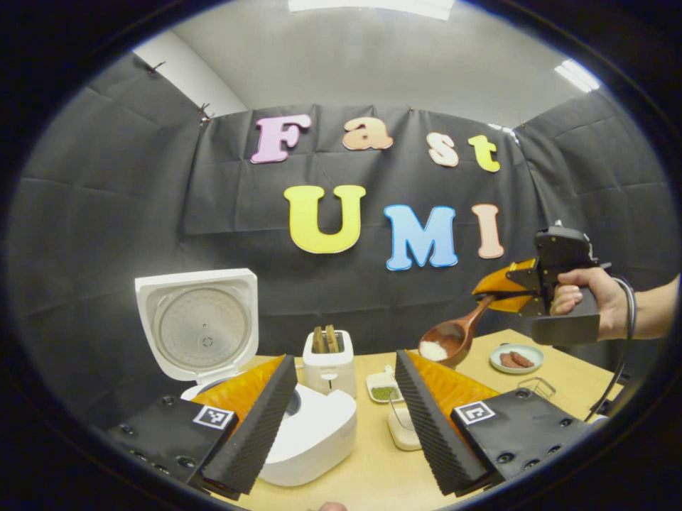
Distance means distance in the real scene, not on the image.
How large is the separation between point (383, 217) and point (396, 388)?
2.529 ft

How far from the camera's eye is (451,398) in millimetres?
77

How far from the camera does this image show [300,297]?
37.04 inches

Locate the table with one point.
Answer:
(374, 475)

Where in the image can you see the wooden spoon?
[452, 335]

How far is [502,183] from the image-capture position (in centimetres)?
101.8

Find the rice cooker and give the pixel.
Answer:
[303, 432]

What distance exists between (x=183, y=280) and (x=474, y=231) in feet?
3.856

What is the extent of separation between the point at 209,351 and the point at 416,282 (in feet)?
2.815

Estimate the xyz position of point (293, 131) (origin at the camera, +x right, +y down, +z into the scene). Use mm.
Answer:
(-236, -708, 966)

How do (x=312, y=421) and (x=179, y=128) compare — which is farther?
(x=179, y=128)

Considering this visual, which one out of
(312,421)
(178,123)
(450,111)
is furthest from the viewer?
(450,111)

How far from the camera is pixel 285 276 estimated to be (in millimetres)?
938

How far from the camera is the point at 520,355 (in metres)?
0.562

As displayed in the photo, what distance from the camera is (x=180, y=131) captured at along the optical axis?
773 mm

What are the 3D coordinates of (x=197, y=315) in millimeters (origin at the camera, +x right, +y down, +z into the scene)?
(-278, 130, 361)

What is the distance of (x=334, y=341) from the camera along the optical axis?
1.979 feet

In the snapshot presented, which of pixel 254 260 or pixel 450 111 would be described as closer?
pixel 254 260

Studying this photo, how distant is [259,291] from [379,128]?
42.43 inches

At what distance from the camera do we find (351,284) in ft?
3.145

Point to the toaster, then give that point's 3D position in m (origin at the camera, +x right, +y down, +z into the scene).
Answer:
(327, 365), at (-0.033, 0.316, 0.514)
